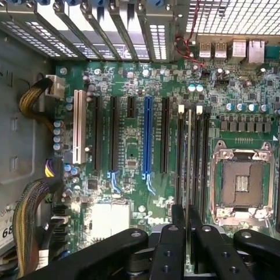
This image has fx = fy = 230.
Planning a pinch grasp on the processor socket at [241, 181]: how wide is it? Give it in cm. ~7.7 centimetres.
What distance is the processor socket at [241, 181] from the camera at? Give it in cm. ~27.8 centimetres.
